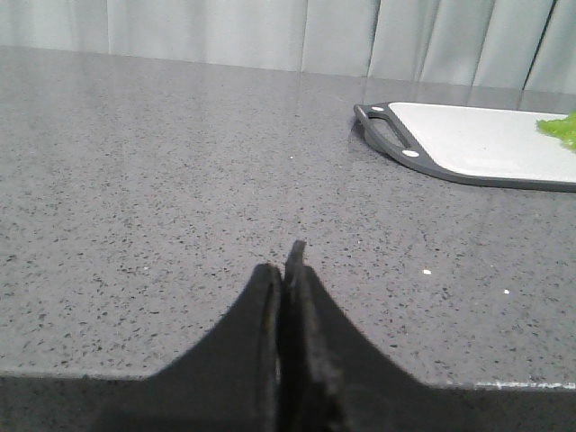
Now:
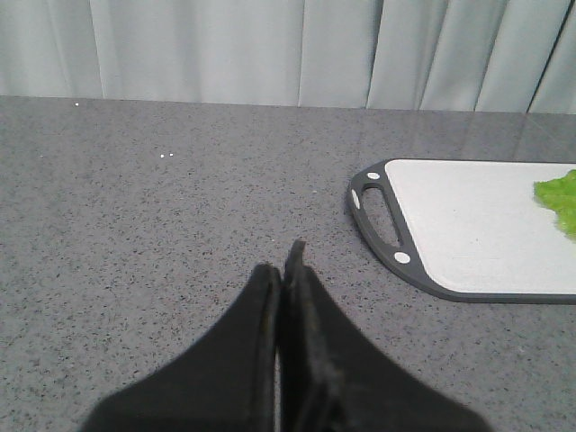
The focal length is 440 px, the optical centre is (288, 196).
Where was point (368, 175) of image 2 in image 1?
[373, 107]
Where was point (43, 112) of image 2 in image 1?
[49, 57]
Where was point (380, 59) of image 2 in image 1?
[382, 26]
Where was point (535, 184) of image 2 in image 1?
[537, 122]
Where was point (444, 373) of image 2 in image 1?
[459, 224]
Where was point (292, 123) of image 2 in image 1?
[296, 80]
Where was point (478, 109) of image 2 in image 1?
[476, 84]
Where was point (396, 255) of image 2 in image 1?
[404, 151]
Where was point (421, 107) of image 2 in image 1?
[421, 79]
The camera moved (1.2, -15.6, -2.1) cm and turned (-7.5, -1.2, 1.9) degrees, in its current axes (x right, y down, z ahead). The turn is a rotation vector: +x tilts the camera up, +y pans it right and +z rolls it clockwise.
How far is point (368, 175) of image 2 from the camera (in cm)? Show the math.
Same point in image 1: (373, 107)
Lens distortion: small
With the camera's turn undone = (373, 107) rotated by (7.5, 1.2, -1.9) degrees = (382, 41)
Shift in y = 41 - 175 = -134 px
Pixels from centre = 41 - 196 = -155 px
Depth = (focal length × move down - pixels from centre × move ahead) / shift = (440 × (-15.6) - (-155) × (-2.1)) / (-134) = (-6864 - 325.5) / (-134) = -7189.5 / (-134) = 53.7 cm
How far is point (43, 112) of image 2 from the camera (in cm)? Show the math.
Same point in image 1: (49, 57)
Lens distortion: small
With the camera's turn undone = (49, 57) rotated by (7.5, 1.2, -1.9) degrees = (43, 1)
Shift in y = 1 - 112 = -111 px
Pixels from centre = 1 - 196 = -195 px
Depth = (focal length × move down - pixels from centre × move ahead) / shift = (440 × (-15.6) - (-195) × (-2.1)) / (-111) = (-6864 - 409.5) / (-111) = -7273.5 / (-111) = 65.5 cm
